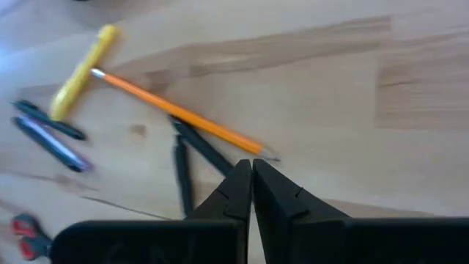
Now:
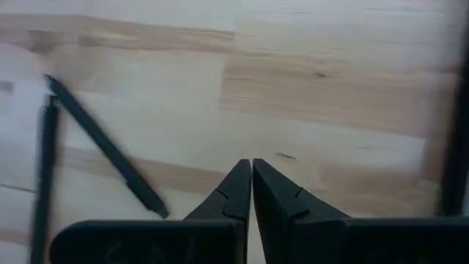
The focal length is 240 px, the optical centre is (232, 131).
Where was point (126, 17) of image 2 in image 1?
[235, 34]
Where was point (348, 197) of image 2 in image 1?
out of view
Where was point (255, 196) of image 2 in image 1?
on the gripper
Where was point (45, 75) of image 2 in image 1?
[169, 116]
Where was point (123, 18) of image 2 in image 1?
[231, 36]
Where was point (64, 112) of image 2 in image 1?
[192, 150]
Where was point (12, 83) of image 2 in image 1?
[144, 127]
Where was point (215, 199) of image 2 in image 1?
on the gripper
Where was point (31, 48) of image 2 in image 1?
[149, 89]
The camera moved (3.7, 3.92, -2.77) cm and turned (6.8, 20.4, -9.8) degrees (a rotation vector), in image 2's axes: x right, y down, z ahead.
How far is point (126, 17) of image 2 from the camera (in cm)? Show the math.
Match in image 1: (235, 34)
Lens distortion: small
Without the rotation = (235, 34) rotated by (-6.8, -20.4, 9.8) degrees = (163, 57)
Parallax in y = 57 - 17 = 40 px
Pixels from centre = 57 - 131 = -74 px
Depth = (focal length * move down - pixels from centre * move ahead) / parallax = (240 * 3.92 - (-74) * (-2.77)) / 40 = (940.8 - 204.98) / 40 = 735.82 / 40 = 18.4 cm
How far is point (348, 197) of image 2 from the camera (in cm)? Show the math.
Match in image 1: out of view, so can't triangulate
Estimated depth ≈ 16.1 cm
